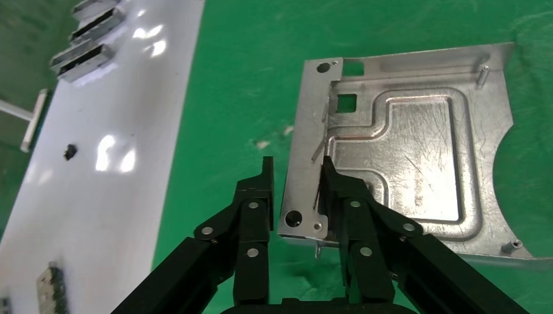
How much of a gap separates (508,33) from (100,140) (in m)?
0.550

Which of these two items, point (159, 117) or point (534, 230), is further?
point (159, 117)

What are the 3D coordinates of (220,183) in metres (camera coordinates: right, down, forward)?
(-0.041, 0.020, 0.221)

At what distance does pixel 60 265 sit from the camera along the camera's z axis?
1.464 feet

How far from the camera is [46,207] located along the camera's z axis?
19.97 inches

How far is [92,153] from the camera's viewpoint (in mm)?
503

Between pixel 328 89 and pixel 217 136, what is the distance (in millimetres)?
103

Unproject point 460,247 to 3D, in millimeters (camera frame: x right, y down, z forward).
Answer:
(91, 45, 146)

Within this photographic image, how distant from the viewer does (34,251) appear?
48.3cm

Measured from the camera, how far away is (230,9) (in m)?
0.290

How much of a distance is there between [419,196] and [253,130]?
4.84 inches

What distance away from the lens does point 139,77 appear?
51.7 cm

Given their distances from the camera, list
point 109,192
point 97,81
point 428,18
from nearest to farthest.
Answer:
1. point 428,18
2. point 109,192
3. point 97,81

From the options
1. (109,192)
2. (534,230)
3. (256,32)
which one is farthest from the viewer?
(109,192)

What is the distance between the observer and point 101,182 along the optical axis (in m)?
0.469

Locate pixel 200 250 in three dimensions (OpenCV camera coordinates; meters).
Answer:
(-0.025, 0.031, 0.098)

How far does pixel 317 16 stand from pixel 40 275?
548mm

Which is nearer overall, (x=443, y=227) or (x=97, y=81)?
(x=443, y=227)

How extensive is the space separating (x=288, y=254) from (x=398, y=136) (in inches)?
3.86

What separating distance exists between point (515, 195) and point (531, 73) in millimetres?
72

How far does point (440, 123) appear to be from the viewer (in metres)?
0.172

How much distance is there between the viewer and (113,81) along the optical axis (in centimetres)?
54.6

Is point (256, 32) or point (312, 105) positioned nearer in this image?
point (312, 105)
